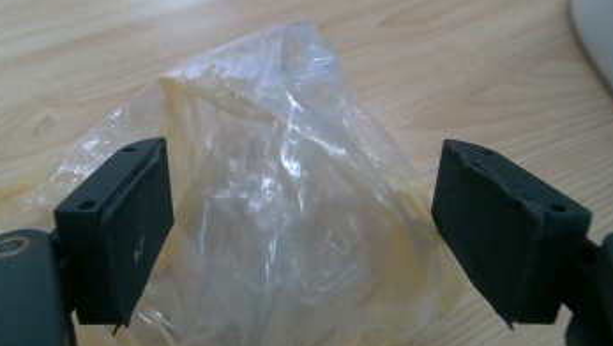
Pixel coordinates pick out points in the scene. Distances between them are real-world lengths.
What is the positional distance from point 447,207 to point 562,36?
0.162 meters

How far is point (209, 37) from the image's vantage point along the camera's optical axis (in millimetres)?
171

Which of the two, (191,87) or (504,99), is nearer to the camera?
(191,87)

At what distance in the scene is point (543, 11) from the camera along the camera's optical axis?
0.213 m

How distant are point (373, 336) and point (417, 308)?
0.016 metres

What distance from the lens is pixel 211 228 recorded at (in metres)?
0.117

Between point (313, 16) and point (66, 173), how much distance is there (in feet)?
0.426

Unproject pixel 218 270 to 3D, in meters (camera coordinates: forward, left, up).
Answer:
(0.110, 0.026, -0.028)

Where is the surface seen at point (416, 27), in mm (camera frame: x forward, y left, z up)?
(193, -54, 72)

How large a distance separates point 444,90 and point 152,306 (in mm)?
148

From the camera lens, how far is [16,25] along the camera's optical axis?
158mm

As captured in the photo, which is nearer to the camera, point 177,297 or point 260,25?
point 177,297

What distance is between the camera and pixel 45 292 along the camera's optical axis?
0.056m

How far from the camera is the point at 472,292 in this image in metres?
0.131

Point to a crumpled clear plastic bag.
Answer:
(276, 223)

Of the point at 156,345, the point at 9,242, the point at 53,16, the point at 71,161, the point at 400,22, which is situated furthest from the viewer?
the point at 400,22

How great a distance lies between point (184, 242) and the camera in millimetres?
114

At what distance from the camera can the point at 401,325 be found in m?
0.114
